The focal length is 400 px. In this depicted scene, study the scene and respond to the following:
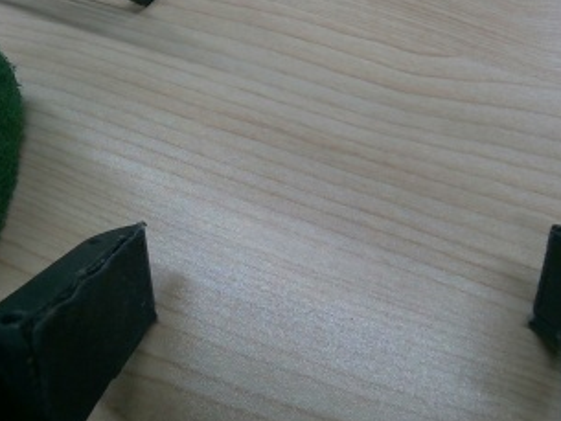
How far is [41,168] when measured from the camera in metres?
0.121

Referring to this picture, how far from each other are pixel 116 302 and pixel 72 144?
7.1 centimetres

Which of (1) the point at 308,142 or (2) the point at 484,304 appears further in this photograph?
(1) the point at 308,142

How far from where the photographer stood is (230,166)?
0.383ft

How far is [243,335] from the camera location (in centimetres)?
9.4

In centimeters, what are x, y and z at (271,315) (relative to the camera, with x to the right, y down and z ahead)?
(-0.2, 2.5, 9.6)

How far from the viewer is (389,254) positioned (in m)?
0.101

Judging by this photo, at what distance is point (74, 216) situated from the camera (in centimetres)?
11.2

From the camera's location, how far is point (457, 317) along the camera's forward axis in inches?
3.64

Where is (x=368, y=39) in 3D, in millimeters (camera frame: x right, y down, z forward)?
(31, -60, 137)

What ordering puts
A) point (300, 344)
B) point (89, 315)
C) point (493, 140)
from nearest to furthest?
point (89, 315) < point (300, 344) < point (493, 140)

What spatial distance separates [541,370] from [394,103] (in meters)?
0.083

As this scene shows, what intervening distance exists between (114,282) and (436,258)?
74mm

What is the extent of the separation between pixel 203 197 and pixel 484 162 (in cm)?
8.1

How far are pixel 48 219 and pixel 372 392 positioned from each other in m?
0.095

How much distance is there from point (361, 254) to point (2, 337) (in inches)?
2.92

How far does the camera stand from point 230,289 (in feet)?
0.327

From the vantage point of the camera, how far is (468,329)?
0.298ft

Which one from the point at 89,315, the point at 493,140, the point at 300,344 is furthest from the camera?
the point at 493,140

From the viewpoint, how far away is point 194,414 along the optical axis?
0.286 feet

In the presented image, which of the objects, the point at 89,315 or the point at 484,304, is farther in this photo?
the point at 484,304

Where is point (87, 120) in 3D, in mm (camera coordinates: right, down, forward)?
(-59, -28, 128)

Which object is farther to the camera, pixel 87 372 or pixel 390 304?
pixel 390 304
